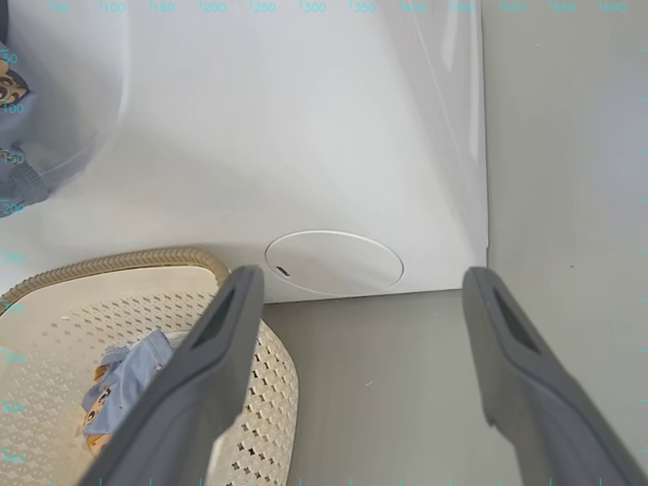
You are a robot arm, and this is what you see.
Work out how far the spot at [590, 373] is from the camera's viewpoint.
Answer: I'd say 0.357 m.
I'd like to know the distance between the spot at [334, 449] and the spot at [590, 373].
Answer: Somewhere around 0.202 m.
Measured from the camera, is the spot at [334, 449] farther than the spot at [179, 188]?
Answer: yes
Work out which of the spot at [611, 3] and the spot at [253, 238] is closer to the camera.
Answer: The spot at [253, 238], by the look of it.
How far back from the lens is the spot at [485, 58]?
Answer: Its depth is about 0.547 m.
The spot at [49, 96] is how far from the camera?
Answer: Looks like 0.295 m.
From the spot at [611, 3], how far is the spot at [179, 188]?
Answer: They're about 0.494 m apart.
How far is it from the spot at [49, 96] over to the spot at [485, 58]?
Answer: About 0.445 m.
